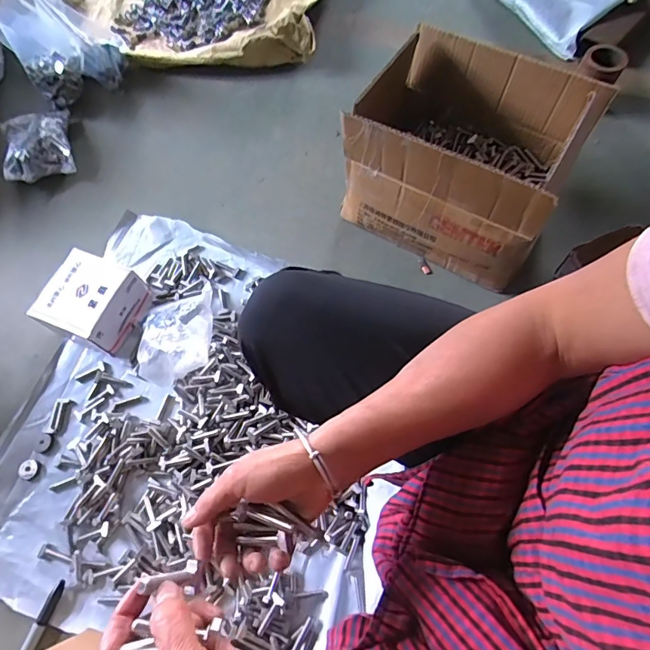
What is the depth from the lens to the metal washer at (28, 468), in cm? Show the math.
Opposite edges: (29, 458), (28, 481)
Physical span across the line of sight ≈ 3.7 cm
Span in the image = √((29 - 28)² + (481 - 458)²) = 23 px
Focal length ≈ 430 px
Depth = focal length × physical span / span in the image = 430 × 3.7 / 23 = 69.2 cm
